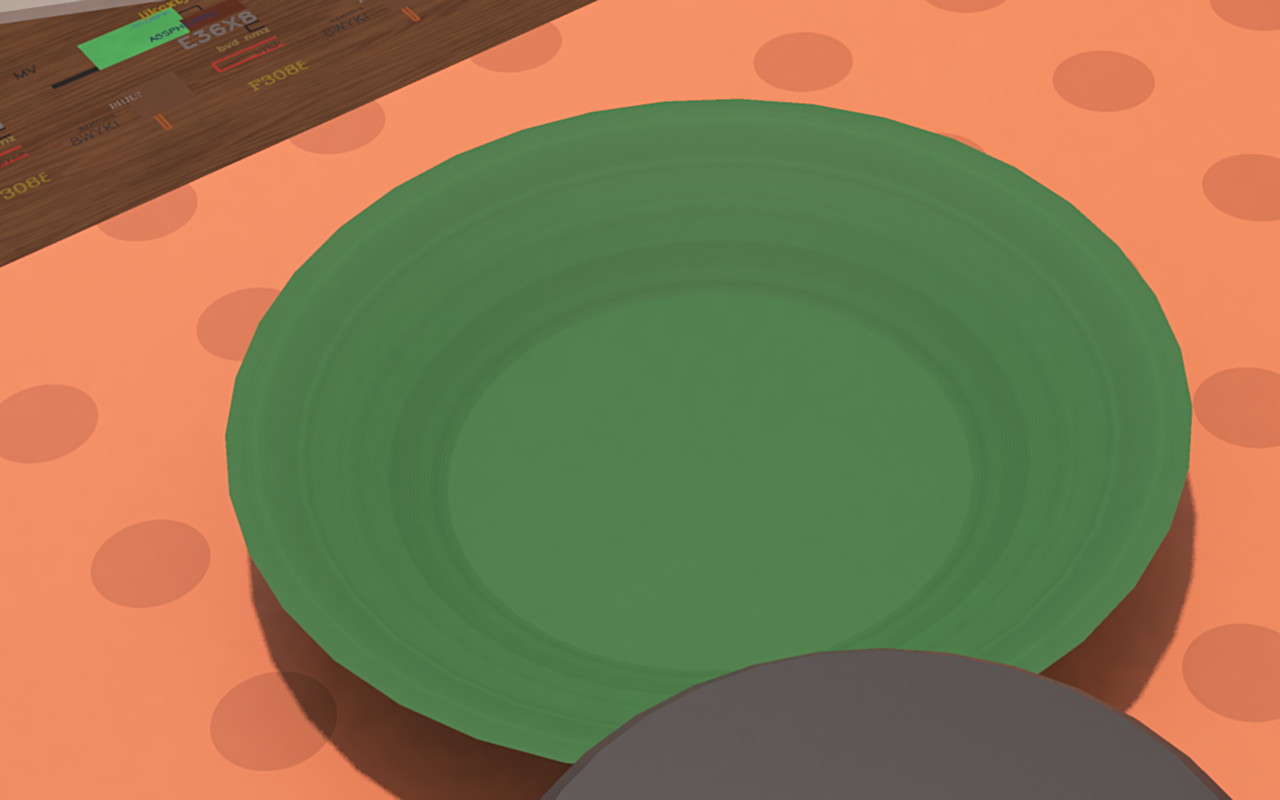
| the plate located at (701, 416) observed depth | 44cm. |
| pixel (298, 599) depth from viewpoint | 39cm. |
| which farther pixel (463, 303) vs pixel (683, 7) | Pixel (683, 7). |
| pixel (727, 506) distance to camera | 42cm. |
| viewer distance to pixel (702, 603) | 41cm. |
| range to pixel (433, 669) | 38cm. |
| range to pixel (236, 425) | 41cm. |
